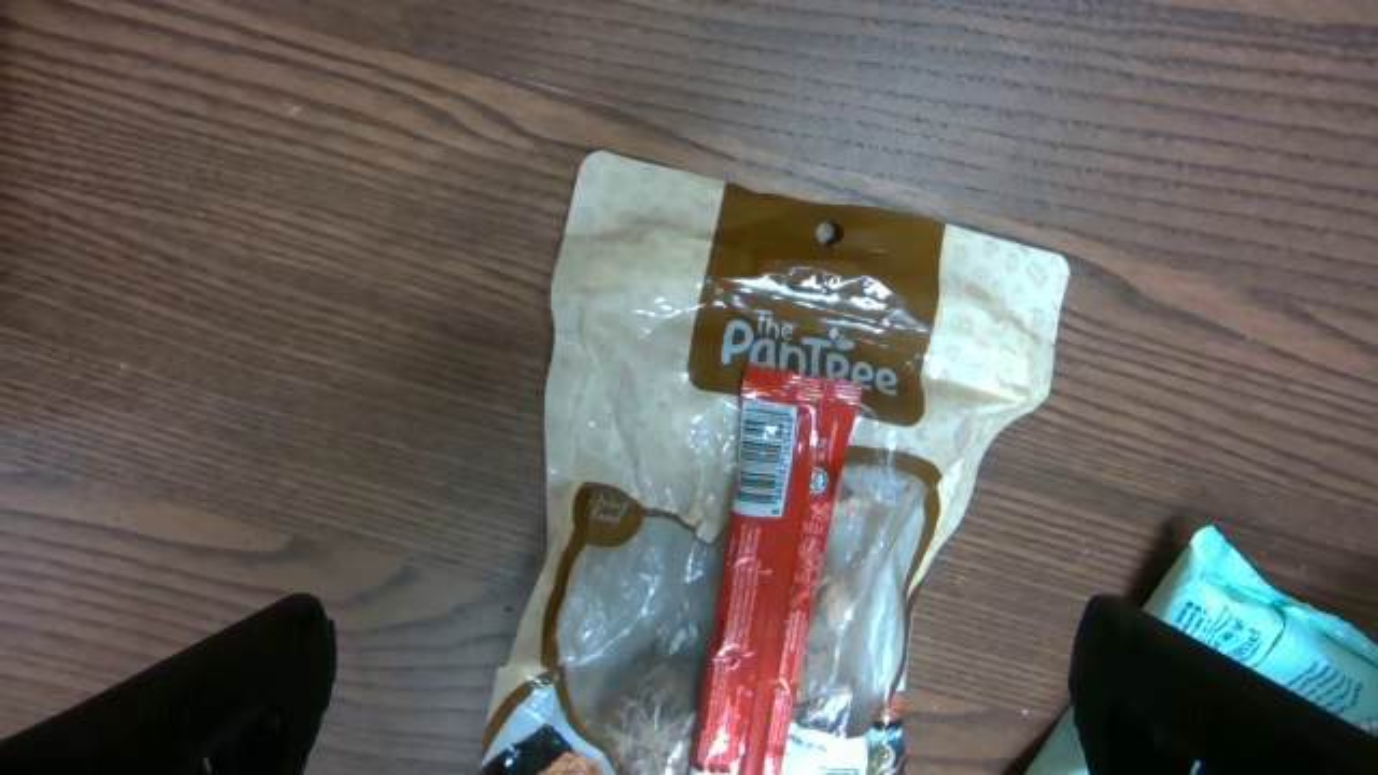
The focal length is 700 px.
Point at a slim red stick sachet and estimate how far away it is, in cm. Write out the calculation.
Pixel: (771, 582)
Endpoints: (724, 567), (817, 584)
Apparent size = √((817 − 724)² + (584 − 567)²) = 95 px
Physical size ≈ 2.8 cm
Distance = focal length × physical size ÷ apparent size = 700 × 2.8 ÷ 95 = 20.6 cm
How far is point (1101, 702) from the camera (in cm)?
8.8
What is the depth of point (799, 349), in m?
0.203
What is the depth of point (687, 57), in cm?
20.7
